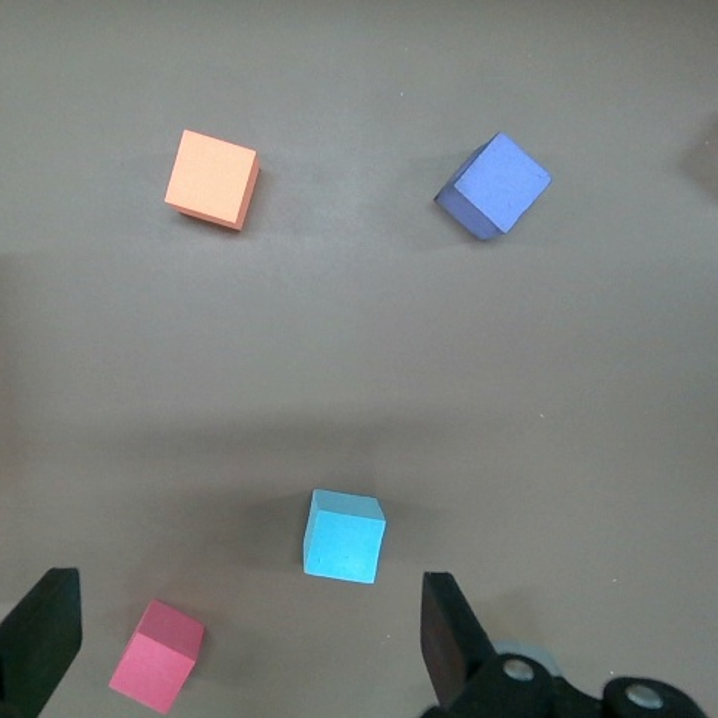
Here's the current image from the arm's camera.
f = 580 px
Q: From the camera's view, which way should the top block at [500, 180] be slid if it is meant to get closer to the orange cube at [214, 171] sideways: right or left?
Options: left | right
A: left
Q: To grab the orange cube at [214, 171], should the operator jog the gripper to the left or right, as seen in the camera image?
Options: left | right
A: left
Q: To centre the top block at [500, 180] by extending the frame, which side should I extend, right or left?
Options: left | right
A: right
